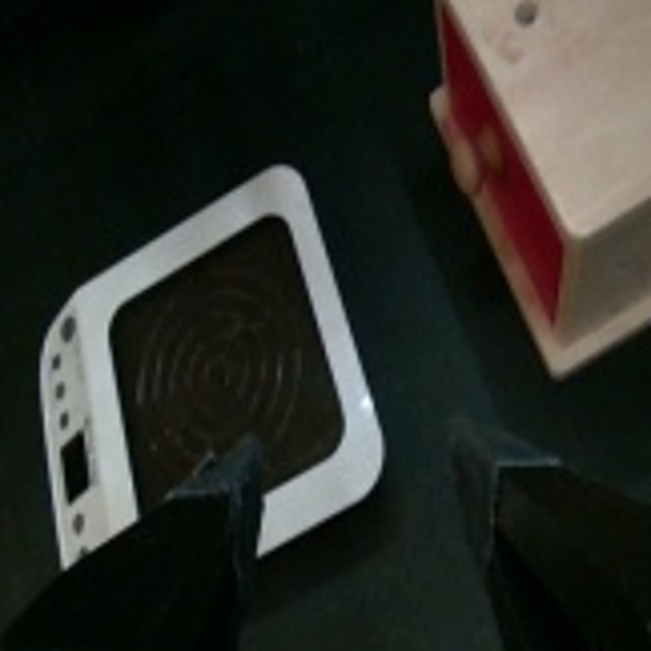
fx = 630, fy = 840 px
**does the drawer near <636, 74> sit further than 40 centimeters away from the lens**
Nope

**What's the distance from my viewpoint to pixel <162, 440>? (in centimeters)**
33.1 centimeters

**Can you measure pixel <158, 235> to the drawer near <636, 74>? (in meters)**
0.274 meters

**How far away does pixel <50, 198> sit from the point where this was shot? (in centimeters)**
43.1 centimeters

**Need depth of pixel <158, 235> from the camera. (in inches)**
15.6 inches

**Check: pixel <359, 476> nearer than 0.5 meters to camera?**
Yep

